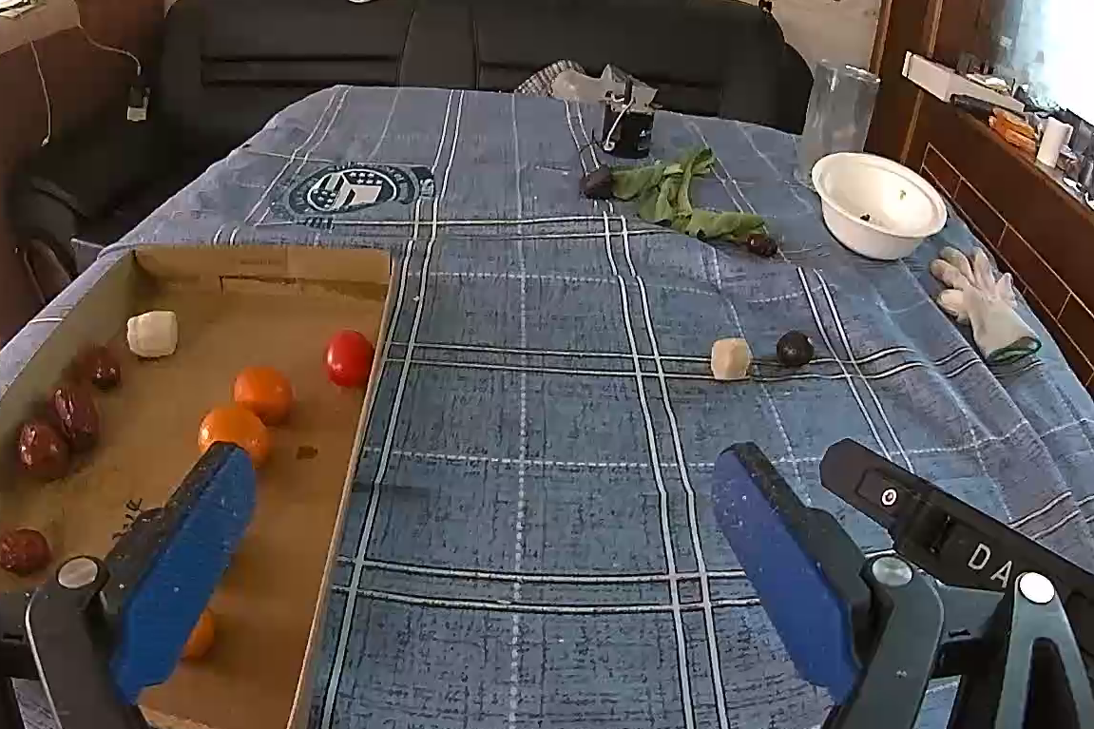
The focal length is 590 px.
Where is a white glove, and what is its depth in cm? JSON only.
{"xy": [979, 299], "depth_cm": 37.8}
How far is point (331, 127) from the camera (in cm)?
66.3
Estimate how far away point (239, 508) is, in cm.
9.9
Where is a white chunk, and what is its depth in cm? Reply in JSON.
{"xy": [152, 333], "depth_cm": 31.6}
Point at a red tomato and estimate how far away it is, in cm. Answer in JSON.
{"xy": [349, 356], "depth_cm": 31.0}
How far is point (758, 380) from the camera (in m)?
0.34
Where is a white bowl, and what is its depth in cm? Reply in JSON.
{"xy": [877, 204], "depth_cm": 51.4}
